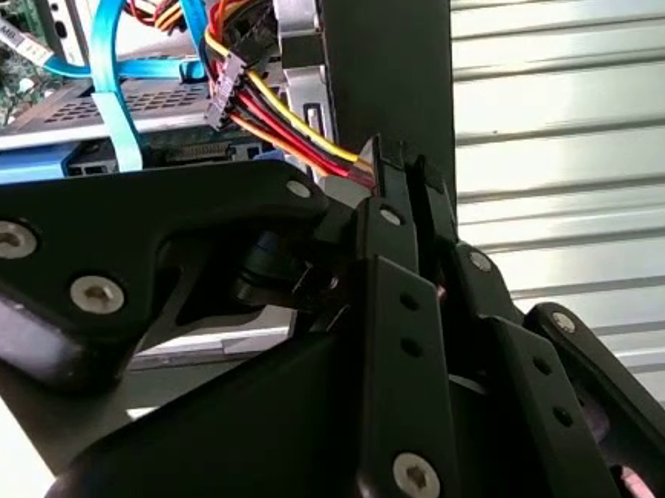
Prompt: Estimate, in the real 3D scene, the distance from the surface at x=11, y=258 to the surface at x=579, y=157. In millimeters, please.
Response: The distance is about 360 mm.

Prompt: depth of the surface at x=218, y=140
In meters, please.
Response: Somewhere near 0.207 m.

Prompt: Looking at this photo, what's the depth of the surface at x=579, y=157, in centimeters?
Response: That's 37.1 cm.

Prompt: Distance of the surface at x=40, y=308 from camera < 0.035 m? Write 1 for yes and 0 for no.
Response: 0

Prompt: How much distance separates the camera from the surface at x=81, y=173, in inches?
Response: It's about 8.3 in away.

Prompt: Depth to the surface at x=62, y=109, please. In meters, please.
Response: The depth is 0.237 m.

